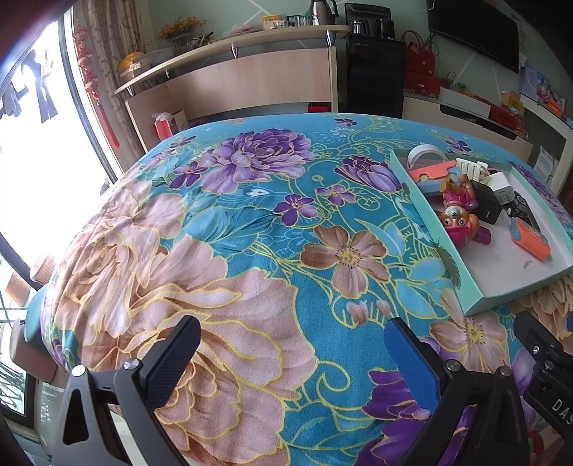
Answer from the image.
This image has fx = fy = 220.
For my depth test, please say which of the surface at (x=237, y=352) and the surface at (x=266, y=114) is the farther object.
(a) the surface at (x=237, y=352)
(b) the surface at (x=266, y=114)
b
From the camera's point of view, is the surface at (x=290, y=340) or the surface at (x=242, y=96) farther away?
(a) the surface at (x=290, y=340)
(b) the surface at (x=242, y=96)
b
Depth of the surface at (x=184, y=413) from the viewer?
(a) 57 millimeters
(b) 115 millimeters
b
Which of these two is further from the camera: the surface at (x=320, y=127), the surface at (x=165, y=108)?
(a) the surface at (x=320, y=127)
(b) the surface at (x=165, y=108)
b
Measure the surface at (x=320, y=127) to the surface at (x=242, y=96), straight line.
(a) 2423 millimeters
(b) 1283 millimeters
b
